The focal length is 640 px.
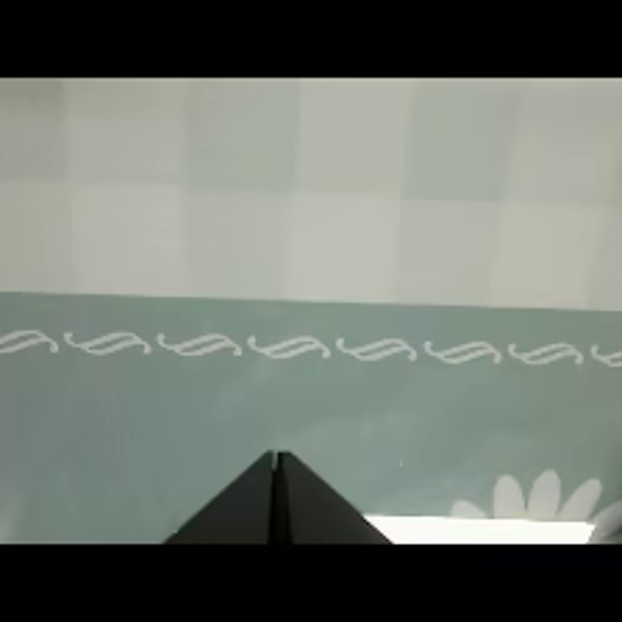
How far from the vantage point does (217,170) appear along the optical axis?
242 millimetres

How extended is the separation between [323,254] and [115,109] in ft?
0.312

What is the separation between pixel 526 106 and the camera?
9.56 inches

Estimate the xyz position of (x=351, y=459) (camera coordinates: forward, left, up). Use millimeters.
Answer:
(283, -36, -51)

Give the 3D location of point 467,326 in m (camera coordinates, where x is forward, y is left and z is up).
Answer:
(0.270, -0.084, 0.008)

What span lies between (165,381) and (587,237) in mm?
184

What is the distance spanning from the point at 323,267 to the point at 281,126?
0.057 meters

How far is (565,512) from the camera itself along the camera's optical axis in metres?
0.297

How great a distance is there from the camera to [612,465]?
0.960 feet

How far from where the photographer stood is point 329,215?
0.824 ft

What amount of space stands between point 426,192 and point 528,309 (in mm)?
68

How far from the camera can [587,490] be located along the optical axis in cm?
29.5

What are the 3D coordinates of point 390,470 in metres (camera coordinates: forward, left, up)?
(0.286, -0.054, -0.056)

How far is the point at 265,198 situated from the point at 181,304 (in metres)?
0.054

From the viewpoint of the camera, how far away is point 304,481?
16.7 cm

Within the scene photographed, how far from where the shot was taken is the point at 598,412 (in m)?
0.285

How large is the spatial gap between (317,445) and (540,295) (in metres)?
0.114

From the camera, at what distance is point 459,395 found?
278 mm
